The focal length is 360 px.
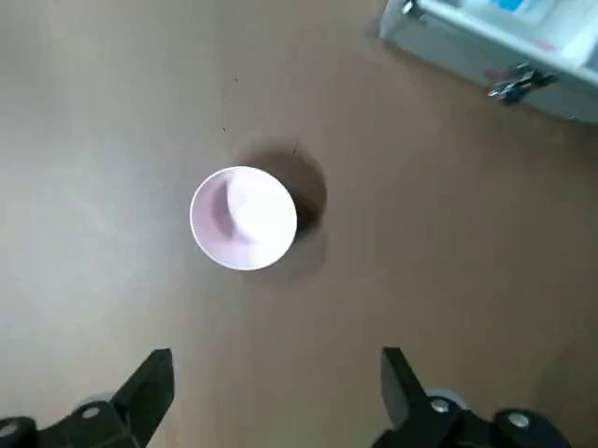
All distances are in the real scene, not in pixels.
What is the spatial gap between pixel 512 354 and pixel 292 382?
1.041ft

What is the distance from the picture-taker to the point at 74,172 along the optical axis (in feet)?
1.512

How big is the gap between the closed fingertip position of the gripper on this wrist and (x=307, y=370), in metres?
0.404

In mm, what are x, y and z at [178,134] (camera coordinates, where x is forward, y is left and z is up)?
(445, 150, 112)

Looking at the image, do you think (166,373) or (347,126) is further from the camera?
(347,126)

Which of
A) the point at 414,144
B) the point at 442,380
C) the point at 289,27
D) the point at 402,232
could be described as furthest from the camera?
the point at 442,380

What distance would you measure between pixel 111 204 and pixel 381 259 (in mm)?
362

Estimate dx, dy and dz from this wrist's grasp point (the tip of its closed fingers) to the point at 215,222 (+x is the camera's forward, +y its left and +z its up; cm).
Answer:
(30.9, 10.0, 5.8)

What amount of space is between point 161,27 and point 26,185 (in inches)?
10.58

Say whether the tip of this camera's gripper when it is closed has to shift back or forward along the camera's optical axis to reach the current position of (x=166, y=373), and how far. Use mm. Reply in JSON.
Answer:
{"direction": "back", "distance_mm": 22}

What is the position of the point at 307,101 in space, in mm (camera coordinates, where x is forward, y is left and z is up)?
(430, -9, 148)

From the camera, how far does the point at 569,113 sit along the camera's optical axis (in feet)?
1.285

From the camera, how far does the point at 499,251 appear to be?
1.548ft

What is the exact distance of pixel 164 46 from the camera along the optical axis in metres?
0.418

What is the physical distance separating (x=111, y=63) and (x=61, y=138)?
4.53 inches

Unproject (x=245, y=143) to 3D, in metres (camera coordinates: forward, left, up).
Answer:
(0.446, 0.068, 0.102)

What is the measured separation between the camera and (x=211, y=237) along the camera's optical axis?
17.75 inches

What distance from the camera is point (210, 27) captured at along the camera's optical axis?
412mm

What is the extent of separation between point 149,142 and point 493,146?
0.422 meters

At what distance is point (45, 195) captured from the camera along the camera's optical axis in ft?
1.541

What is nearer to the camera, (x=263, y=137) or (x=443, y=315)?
(x=263, y=137)

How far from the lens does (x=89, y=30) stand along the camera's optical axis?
0.416m

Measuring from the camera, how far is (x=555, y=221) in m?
0.459

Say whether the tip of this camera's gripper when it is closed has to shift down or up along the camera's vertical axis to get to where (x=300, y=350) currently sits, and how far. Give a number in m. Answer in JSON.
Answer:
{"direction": "down", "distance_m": 0.125}

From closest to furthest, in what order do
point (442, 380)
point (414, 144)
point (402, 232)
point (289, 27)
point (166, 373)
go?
point (166, 373)
point (289, 27)
point (414, 144)
point (402, 232)
point (442, 380)

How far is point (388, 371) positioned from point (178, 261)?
1.353 feet
